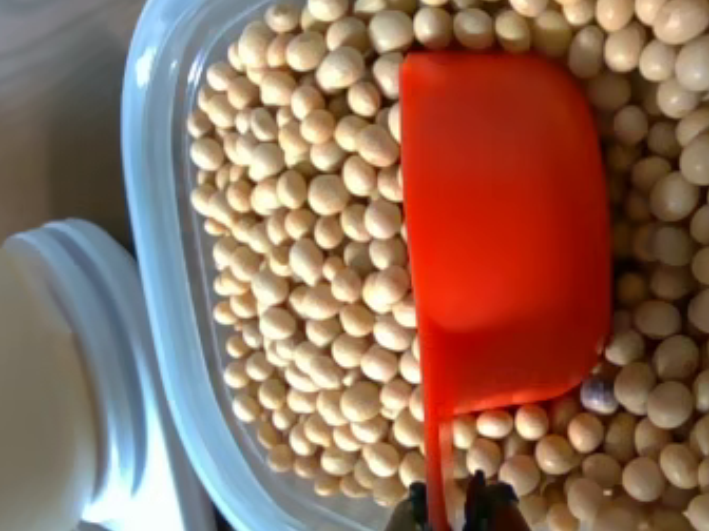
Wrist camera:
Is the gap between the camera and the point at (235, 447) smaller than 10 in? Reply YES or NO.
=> YES
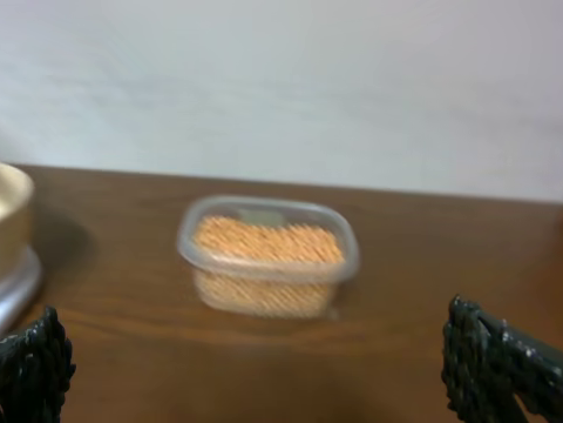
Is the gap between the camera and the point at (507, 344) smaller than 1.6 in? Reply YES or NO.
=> NO
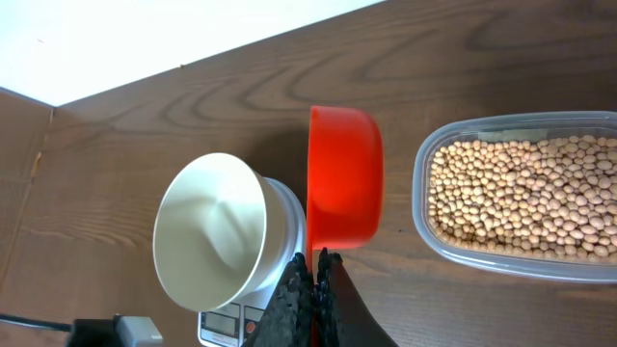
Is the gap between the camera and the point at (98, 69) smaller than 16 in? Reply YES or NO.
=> NO
